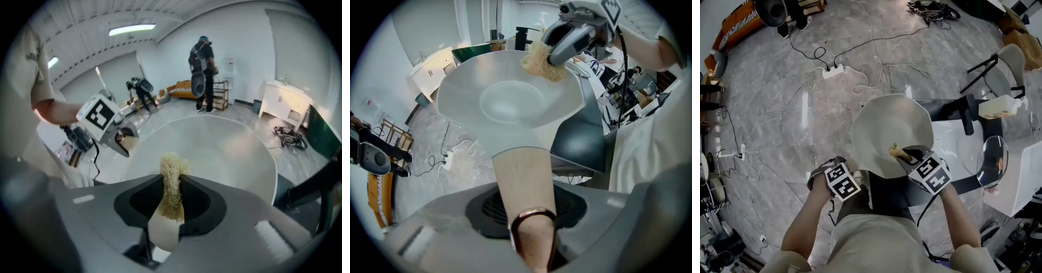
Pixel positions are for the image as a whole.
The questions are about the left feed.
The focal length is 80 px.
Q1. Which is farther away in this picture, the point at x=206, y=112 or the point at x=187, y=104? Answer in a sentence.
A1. Ranking the point at x=206, y=112 and the point at x=187, y=104 by depth, the farther comes out as the point at x=187, y=104.

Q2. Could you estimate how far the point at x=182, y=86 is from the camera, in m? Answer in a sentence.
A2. Relative to the camera, the point at x=182, y=86 sits at a depth of 2.97 meters.

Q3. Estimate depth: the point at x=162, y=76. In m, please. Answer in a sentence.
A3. From the viewpoint of this photo, the point at x=162, y=76 is 3.36 meters away.

